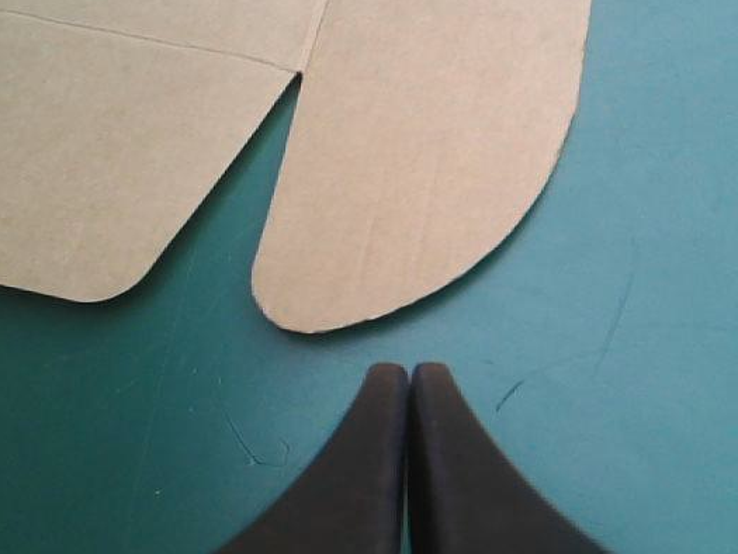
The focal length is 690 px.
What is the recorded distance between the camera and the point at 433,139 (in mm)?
230

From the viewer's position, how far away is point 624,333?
0.679 feet

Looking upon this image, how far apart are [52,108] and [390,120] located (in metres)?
0.12

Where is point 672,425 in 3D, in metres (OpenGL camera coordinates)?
(0.086, -0.042, -0.198)

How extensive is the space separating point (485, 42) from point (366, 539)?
20.3 centimetres

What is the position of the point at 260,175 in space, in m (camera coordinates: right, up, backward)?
(-0.036, 0.034, -0.233)

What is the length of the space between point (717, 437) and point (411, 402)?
133 mm

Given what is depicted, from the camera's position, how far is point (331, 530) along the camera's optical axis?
0.07 meters

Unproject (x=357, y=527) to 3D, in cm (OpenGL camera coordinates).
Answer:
(-0.1, -2.6, -7.3)

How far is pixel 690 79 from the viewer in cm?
22.8

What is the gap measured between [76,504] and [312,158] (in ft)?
0.41

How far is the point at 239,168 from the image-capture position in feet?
0.77

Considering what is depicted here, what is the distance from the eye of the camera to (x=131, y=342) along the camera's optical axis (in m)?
0.22

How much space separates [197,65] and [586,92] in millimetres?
136

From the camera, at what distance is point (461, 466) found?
0.09 metres

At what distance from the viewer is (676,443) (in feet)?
0.65

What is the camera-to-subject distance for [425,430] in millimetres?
96
